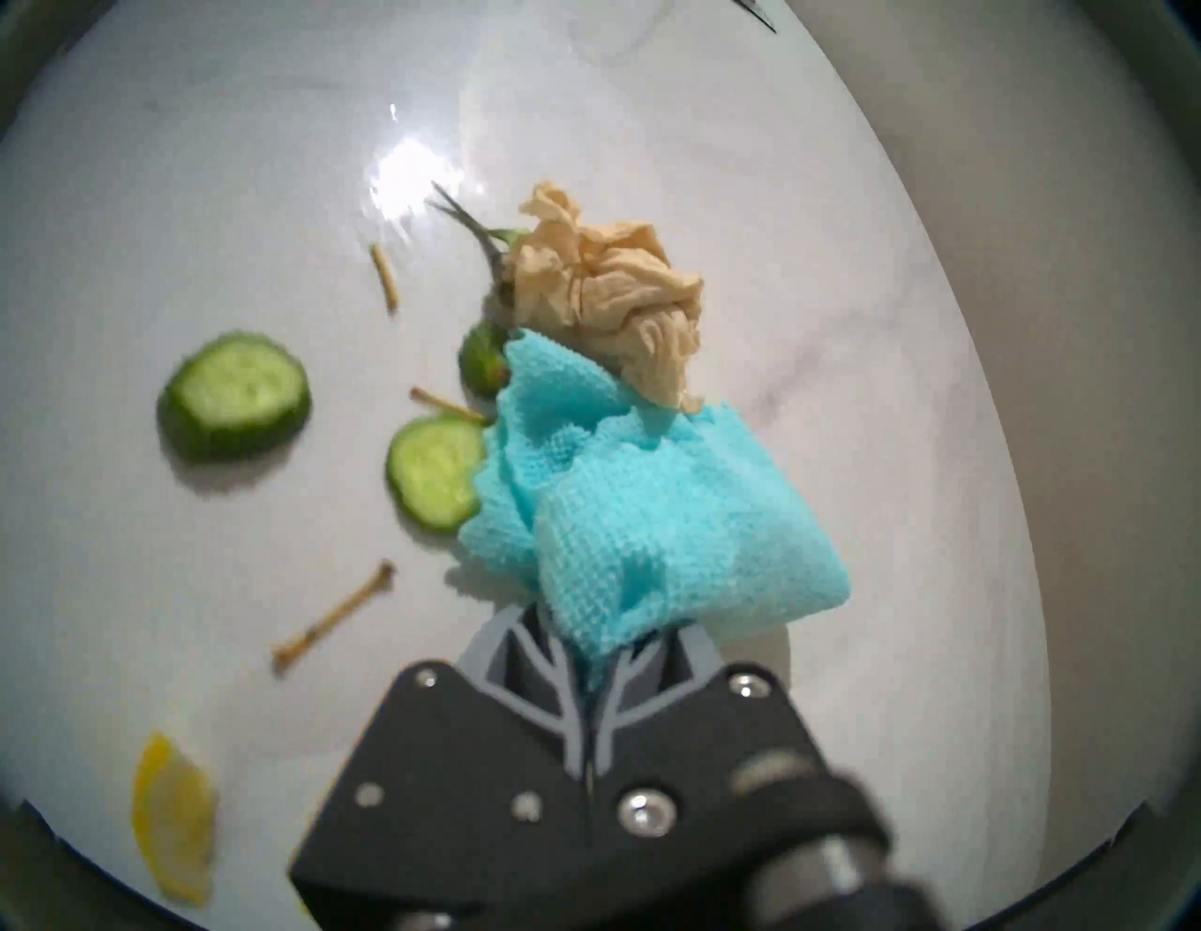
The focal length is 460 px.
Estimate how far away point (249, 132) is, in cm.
9.8
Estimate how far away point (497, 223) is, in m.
0.136
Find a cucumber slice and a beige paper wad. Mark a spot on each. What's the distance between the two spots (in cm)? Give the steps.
Cucumber slice: pixel (434, 471), depth ≈ 10.1 cm
Beige paper wad: pixel (612, 284), depth ≈ 11.1 cm
Gap in the image plane ≈ 6.1 cm
Depth gap = 11.1 - 10.1 = 1.0 cm
Straight-line distance = √(gap in the image plane² + depth gap²) = √(6.1² + 1.0²) = 6.2 cm
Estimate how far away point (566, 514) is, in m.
0.089
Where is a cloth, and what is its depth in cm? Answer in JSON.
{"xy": [650, 521], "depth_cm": 9.0}
